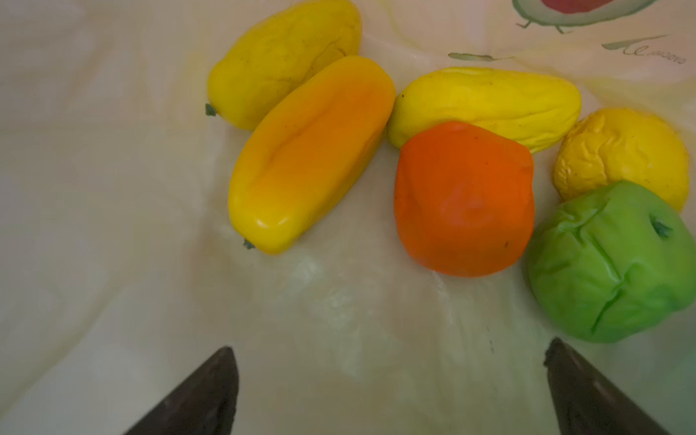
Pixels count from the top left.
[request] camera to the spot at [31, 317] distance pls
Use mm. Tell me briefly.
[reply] The spot at [31, 317] is at a depth of 167 mm.
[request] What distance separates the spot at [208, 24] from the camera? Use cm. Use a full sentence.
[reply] In this image, the depth of the spot at [208, 24] is roughly 24 cm.
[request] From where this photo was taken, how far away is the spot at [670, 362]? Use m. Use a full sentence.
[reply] In this image, the depth of the spot at [670, 362] is roughly 0.18 m.
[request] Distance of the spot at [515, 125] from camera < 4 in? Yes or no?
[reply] No.
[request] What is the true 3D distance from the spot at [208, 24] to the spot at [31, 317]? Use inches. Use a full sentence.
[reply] A straight line from the spot at [208, 24] to the spot at [31, 317] would be 7 in long.
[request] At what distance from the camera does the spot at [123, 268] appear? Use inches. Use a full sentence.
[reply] The spot at [123, 268] appears at a camera distance of 7 in.
